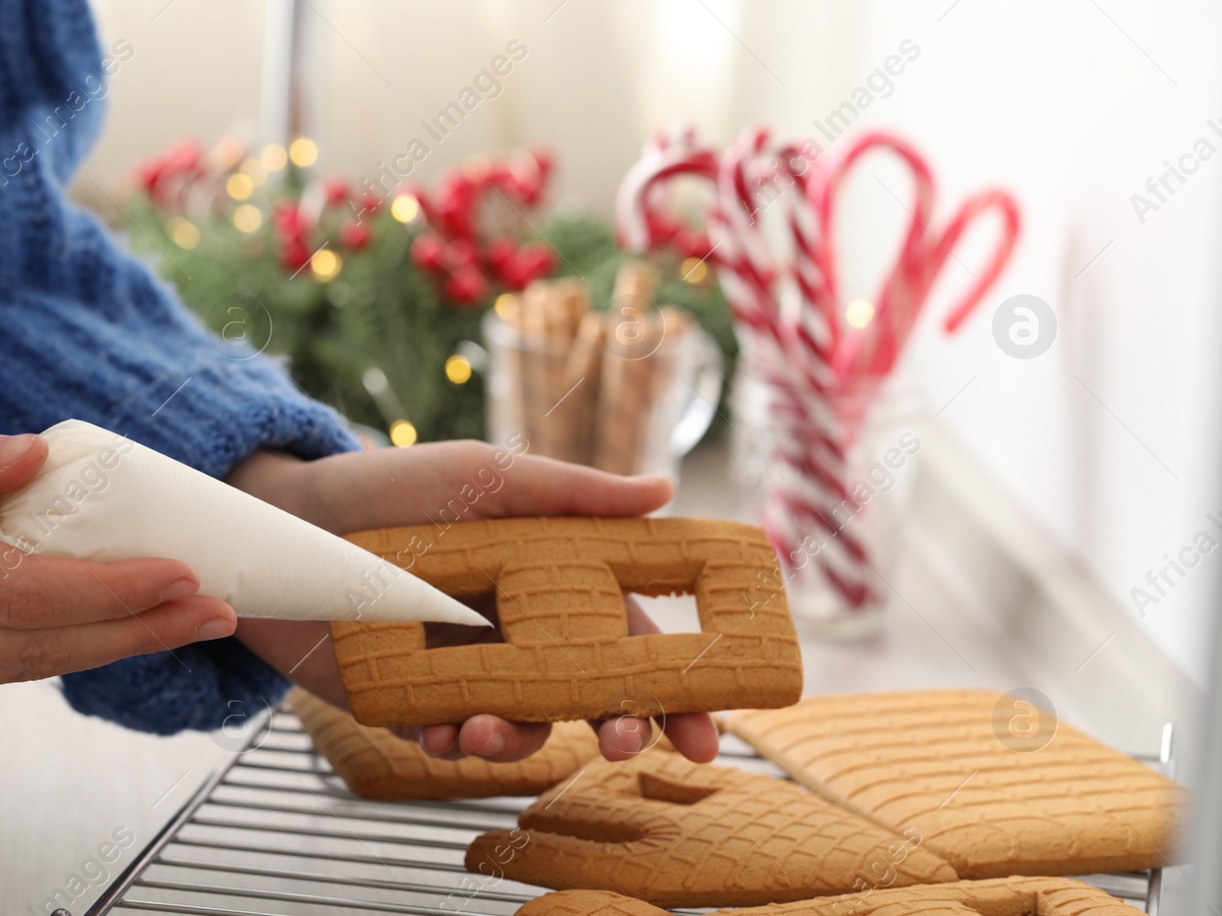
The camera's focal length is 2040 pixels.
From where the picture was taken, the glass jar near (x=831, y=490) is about 0.970 meters away.
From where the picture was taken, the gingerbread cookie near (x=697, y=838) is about 0.641 meters away.
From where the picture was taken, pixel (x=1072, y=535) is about 0.900 meters away.
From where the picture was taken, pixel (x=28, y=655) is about 0.553 meters away.
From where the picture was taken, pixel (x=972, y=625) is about 0.977 meters away.
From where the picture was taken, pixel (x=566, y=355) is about 1.034 meters away.
